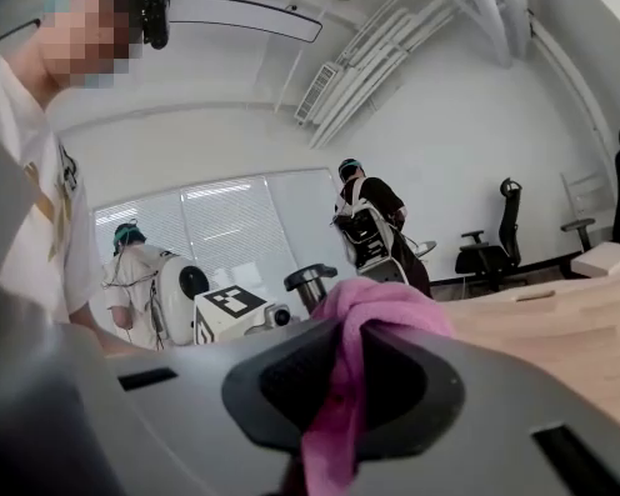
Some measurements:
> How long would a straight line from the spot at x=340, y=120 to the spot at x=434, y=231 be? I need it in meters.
2.028 m.
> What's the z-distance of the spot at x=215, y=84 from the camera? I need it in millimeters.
1924 mm.
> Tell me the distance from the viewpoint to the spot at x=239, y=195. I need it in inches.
95.3 in.
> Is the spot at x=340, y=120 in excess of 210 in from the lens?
Nope.
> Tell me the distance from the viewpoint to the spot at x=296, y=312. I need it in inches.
95.4 in.
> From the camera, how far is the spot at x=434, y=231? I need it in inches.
78.7 in.
